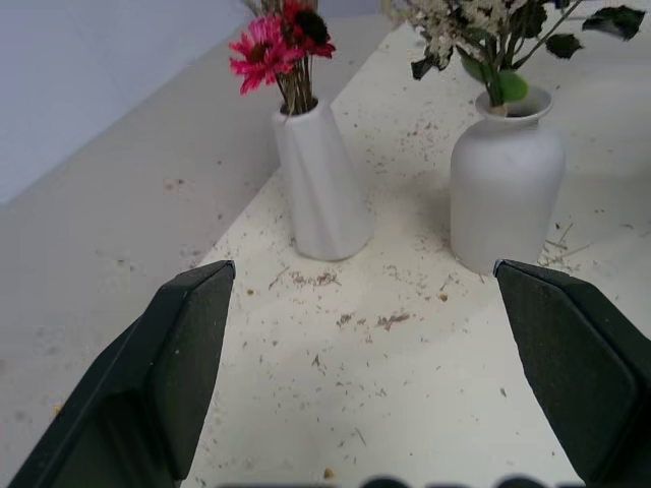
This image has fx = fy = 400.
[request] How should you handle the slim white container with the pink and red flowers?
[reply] Grip it gently around the body and keep it upright so it doesn't tip or shed more bits.
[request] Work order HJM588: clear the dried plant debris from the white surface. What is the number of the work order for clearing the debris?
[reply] HJM588
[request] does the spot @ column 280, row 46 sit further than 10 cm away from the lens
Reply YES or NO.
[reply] YES
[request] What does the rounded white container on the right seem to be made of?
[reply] Ceramic, by its look
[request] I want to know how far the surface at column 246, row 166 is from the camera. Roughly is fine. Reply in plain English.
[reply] About 51 cm.
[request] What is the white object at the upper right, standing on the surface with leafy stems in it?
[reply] Vase
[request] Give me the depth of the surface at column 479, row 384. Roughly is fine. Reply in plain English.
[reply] Roughly 27 cm from the viewpoint.
